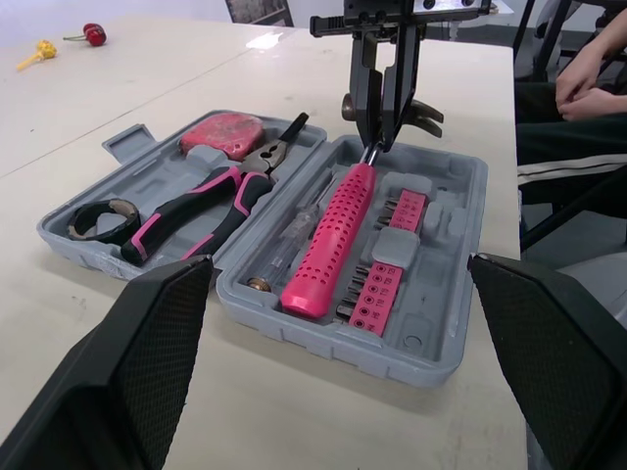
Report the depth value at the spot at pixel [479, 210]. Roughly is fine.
243 mm.
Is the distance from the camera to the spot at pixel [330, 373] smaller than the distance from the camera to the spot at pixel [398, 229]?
Yes.
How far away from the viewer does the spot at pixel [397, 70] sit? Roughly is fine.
225 mm.
